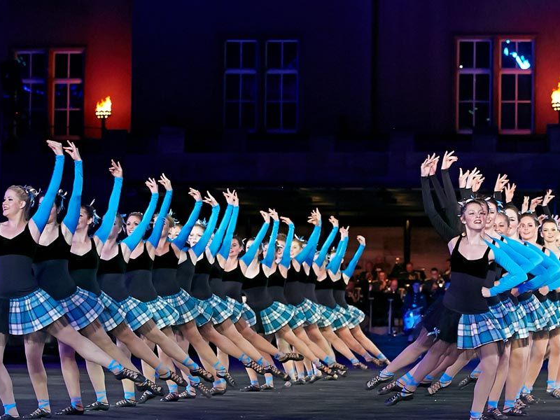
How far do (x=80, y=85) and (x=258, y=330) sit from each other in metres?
18.4

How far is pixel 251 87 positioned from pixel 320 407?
760 inches

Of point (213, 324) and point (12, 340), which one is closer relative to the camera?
point (12, 340)

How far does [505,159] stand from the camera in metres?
25.6

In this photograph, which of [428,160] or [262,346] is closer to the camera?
[428,160]

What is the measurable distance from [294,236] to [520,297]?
503 centimetres

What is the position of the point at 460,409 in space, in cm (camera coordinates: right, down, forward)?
(175, 193, 1193)

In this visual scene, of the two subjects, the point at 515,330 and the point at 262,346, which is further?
the point at 262,346

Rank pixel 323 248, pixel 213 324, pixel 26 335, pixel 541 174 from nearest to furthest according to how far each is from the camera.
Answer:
pixel 26 335 → pixel 213 324 → pixel 323 248 → pixel 541 174

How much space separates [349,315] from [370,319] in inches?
306

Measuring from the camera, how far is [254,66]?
1204 inches

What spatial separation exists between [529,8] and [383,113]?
4.39m

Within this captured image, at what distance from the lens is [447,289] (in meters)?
10.8

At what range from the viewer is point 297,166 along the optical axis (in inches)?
1036

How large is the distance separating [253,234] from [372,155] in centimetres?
424

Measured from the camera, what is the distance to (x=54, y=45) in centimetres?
3188

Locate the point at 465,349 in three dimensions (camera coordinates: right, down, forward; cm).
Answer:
(157, 118, 1041)

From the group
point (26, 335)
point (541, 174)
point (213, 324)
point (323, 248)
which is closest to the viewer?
point (26, 335)

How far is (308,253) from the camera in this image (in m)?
16.1

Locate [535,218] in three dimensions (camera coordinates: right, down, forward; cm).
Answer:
(262, 9, 1264)

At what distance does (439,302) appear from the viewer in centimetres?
1104

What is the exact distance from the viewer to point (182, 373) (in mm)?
13481

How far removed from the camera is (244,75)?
30.7 m
